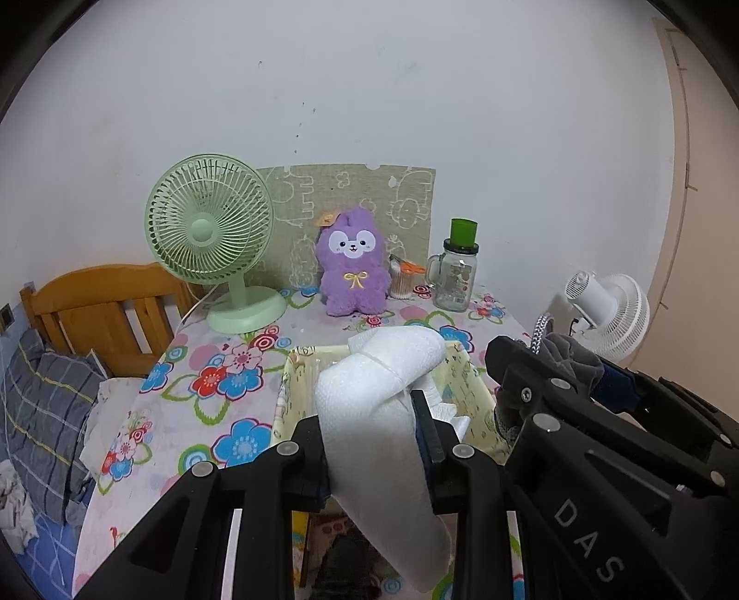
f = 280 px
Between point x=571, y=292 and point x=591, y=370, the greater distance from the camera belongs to point x=571, y=292.
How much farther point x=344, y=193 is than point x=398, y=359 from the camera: 47.1 centimetres.
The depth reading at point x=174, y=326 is 65.1 centimetres.
